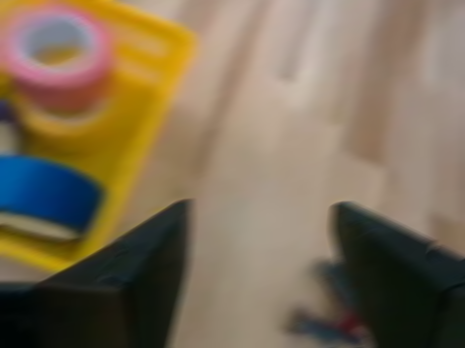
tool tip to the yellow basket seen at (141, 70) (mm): 166
